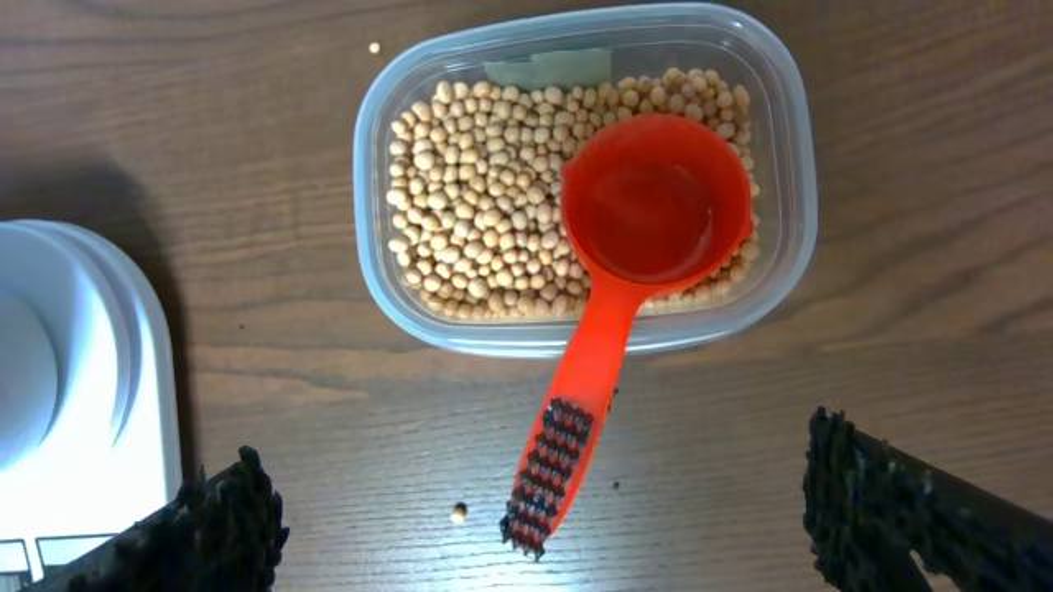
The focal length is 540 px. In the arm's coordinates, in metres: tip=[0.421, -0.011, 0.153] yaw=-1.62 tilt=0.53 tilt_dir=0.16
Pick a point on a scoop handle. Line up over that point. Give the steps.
Scoop handle: pixel (568, 418)
Going straight down, the gripper lands at: (551, 421)
Error right in the image ≈ 0.006 m
Error up in the image ≈ 0.001 m
Image right, in the arm's axes = (cos(yaw), sin(yaw)) = (cos(-1.62), sin(-1.62)) = (-0.049, -0.999)
Image up, in the arm's axes = (-sin(yaw), cos(yaw)) = (0.999, -0.049)
Move = error right * image right + error up * image up = 0.006 * (-0.049, -0.999) + 0.001 * (0.999, -0.049) = (0.001, -0.006) m
Target = tip + move = (0.421, -0.011) + (0.001, -0.006) = (0.422, -0.017) m
Length of the move = sqrt(0.001^2 + (-0.006)^2) = 0.006 m
Lined up before moving (within 0.02 m)? 0.006 < 0.02, so yes
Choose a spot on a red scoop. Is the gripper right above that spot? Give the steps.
Red scoop: pixel (634, 247)
Going straight down, the gripper lands at: (551, 421)
Error right in the image ≈ 0.029 m
Error up in the image ≈ 0.060 m
Image right, in the arm's axes = (cos(yaw), sin(yaw)) = (cos(-1.62), sin(-1.62)) = (-0.049, -0.999)
Image up, in the arm's axes = (-sin(yaw), cos(yaw)) = (0.999, -0.049)
Move = error right * image right + error up * image up = 0.029 * (-0.049, -0.999) + 0.060 * (0.999, -0.049) = (0.059, -0.032) m
Target = tip + move = (0.421, -0.011) + (0.059, -0.032) = (0.480, -0.043) m
Length of the move = sqrt(0.059^2 + (-0.032)^2) = 0.067 m
Lined up (within 0.02 m)? 0.067 >= 0.02, so no
